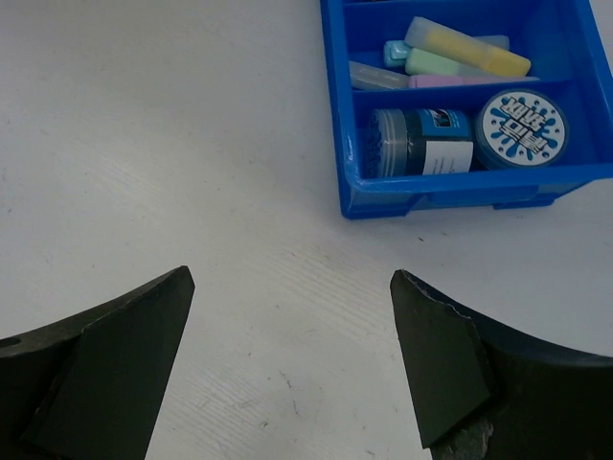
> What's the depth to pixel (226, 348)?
Roughly 302 millimetres.
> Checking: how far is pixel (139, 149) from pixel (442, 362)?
331 millimetres or so.
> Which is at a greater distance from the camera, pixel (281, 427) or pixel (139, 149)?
That's pixel (139, 149).
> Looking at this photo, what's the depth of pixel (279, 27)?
375 millimetres or so.
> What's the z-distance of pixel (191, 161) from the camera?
Estimated at 341 millimetres.
